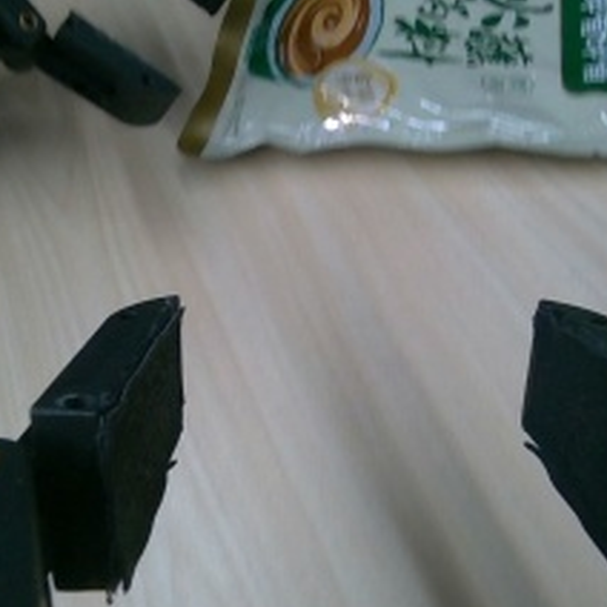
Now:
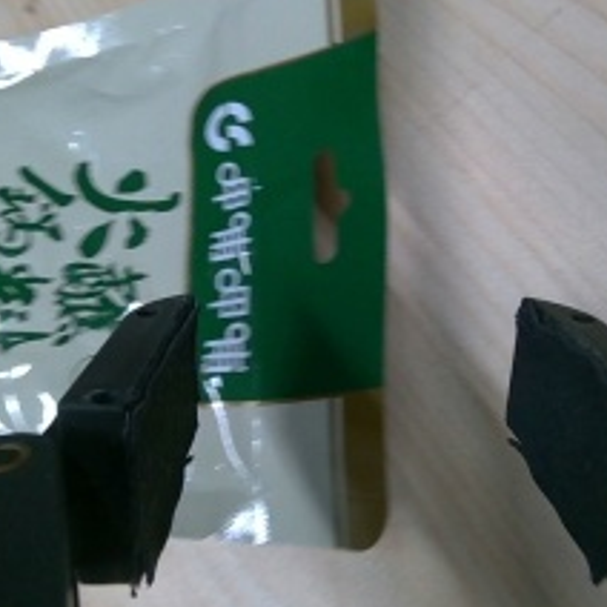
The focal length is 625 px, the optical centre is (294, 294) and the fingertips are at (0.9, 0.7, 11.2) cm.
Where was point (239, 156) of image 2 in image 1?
out of view
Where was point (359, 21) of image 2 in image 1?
out of view
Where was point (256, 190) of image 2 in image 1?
out of view
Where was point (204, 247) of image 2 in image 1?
[575, 29]
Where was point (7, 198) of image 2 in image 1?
out of view
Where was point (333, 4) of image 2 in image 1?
out of view
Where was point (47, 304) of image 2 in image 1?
[459, 47]
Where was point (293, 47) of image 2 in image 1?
out of view
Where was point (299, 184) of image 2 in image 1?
out of view
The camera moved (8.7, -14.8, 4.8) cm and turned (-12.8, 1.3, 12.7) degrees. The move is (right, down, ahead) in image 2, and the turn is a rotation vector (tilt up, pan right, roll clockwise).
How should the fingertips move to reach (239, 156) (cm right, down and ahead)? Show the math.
Match in image 1: out of view, so can't triangulate
Estimated depth: about 14.6 cm
Right of the camera = (x - centre x) * depth / focal length = (239 - 294) * 14.6 / 625 = -1.3 cm
Down from the camera = (y - centre y) * depth / focal length = (156 - 294) * 14.6 / 625 = -3.2 cm
Offset = (right, down, depth) - fingertips = (-1.3, -3.2, 14.6) - (0.9, 0.7, 11.2) = (-2.2, -3.9, 3.4) cm
Would the fingertips close on that exact spot? no
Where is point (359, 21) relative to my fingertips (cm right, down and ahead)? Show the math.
Match in image 1: out of view, so can't triangulate
Estimated depth: about 14.6 cm
Right of the camera = (x - centre x) * depth / focal length = (359 - 294) * 14.6 / 625 = 1.5 cm
Down from the camera = (y - centre y) * depth / focal length = (21 - 294) * 14.6 / 625 = -6.4 cm
Offset = (right, down, depth) - fingertips = (1.5, -6.4, 14.6) - (0.9, 0.7, 11.2) = (0.6, -7.1, 3.4) cm
Would the fingertips close on that exact spot? no
